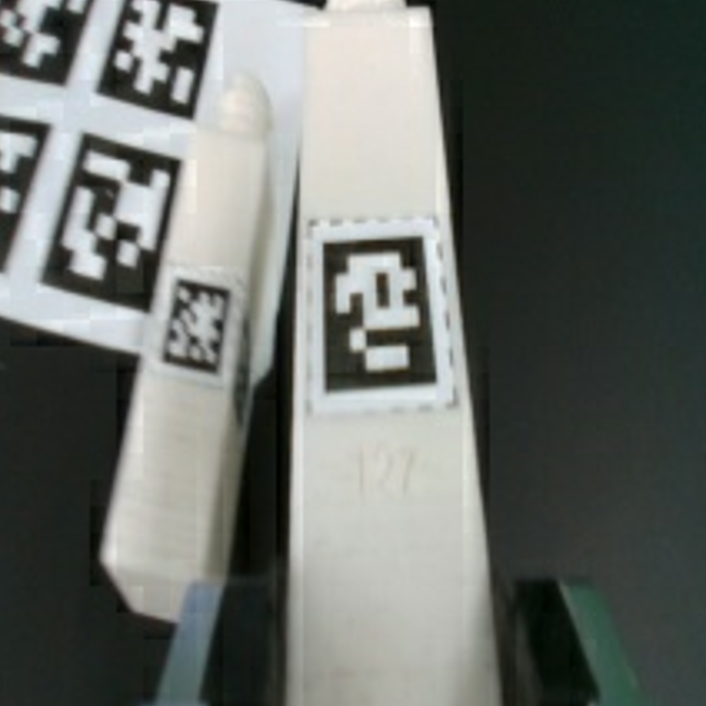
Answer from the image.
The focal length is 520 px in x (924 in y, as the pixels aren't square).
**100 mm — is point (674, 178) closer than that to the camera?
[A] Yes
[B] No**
B

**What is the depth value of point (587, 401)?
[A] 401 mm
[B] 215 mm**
B

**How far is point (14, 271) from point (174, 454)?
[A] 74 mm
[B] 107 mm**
B

